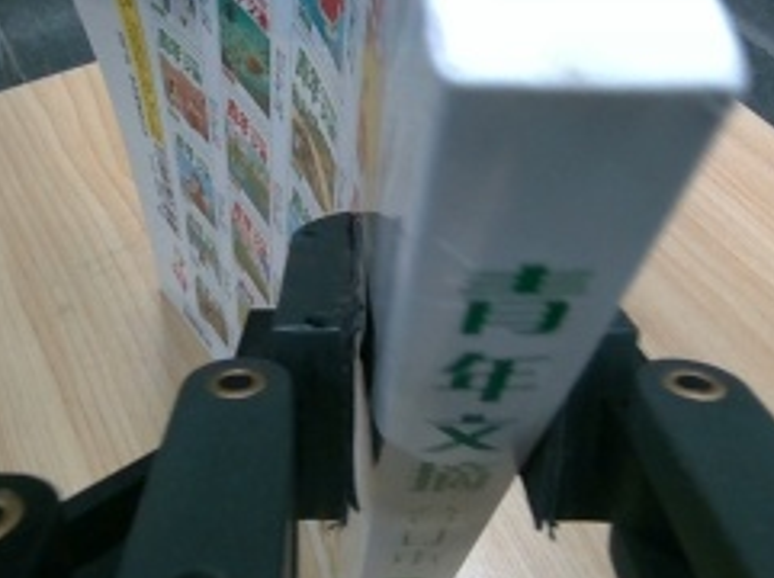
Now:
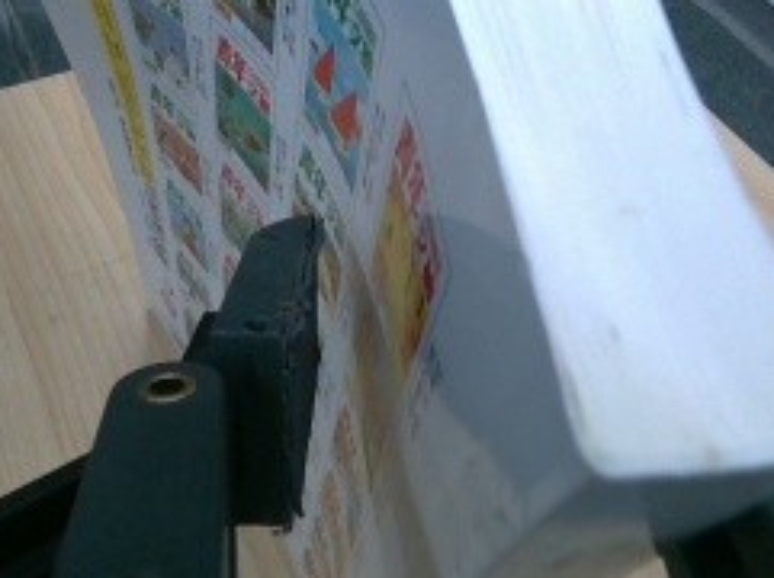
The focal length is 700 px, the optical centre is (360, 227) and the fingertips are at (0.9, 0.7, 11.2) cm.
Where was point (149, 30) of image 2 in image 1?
out of view
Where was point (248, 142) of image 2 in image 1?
[250, 67]
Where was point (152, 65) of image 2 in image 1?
[159, 8]
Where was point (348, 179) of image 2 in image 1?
[336, 61]
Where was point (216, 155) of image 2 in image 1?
[221, 92]
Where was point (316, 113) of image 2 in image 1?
[308, 8]
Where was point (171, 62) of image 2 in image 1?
[177, 0]
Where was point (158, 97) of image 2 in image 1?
[166, 43]
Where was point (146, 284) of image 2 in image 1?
[156, 261]
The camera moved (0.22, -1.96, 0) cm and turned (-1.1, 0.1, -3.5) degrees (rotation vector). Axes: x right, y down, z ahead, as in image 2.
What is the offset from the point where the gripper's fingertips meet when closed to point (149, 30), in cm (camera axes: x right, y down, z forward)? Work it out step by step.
Same point in image 1: out of view, so can't triangulate
Estimated depth ~ 16.2 cm
Right of the camera = (x - centre x) * depth / focal length = (149 - 360) * 16.2 / 700 = -4.9 cm
Down from the camera = (y - centre y) * depth / focal length = (30 - 227) * 16.2 / 700 = -4.6 cm
From the fingertips = (right, down, depth) - fingertips = (-4.9, -4.6, 16.2) - (0.9, 0.7, 11.2) = (-5.8, -5.3, 5.0) cm
Would the fingertips close on that exact spot? no
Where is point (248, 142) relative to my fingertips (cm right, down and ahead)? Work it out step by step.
Same point in image 1: (250, 67)
Lens distortion: small
With the camera's turn undone = (250, 67) rotated by (1.1, -0.1, 3.5) degrees = (259, 46)
Shift in y = 46 - 142 = -96 px
Pixels from centre = 46 - 227 = -181 px
Depth = (focal length * move down - pixels from centre * move ahead) / shift = (700 * (-1.96) - (-181) * 0) / (-96) = (-1372 - 0) / (-96) = -1372 / (-96) = 14.3 cm
Right of the camera = (x - centre x) * depth / focal length = (248 - 360) * 14.3 / 700 = -2.3 cm
Down from the camera = (y - centre y) * depth / focal length = (142 - 227) * 14.3 / 700 = -1.7 cm
From the fingertips = (right, down, depth) - fingertips = (-2.3, -1.7, 14.3) - (0.9, 0.7, 11.2) = (-3.2, -2.4, 3.1) cm
Would the fingertips close on that exact spot? no
